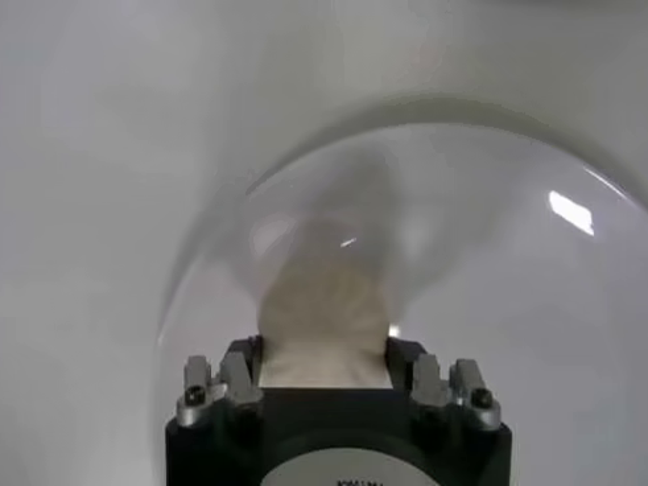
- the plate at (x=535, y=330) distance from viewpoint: 261 millimeters
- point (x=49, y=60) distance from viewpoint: 254 millimeters
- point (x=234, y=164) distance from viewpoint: 258 millimeters
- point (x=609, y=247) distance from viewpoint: 250 millimeters
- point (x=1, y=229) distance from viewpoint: 255 millimeters
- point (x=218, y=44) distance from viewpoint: 256 millimeters
